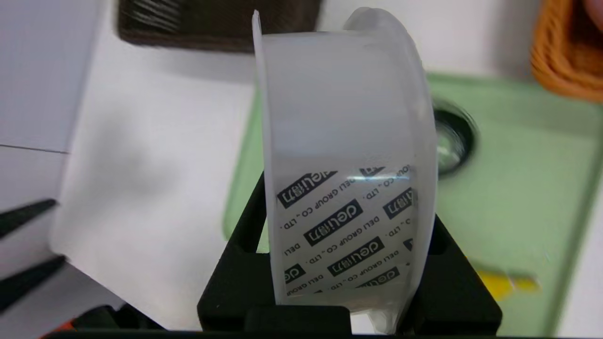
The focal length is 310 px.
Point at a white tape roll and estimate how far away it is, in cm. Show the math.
Position in the image: (350, 161)
Opposite edges: (265, 168), (436, 155)
Span in the image = √((436 - 265)² + (168 - 155)²) = 171 px
Actual span ≈ 3.7 cm
Distance = focal length · actual span / span in the image = 310 · 3.7 / 171 = 6.7 cm
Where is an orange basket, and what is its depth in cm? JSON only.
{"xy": [578, 45], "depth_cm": 27.1}
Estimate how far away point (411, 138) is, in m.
0.067
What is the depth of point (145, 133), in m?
0.529
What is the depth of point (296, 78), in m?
0.071
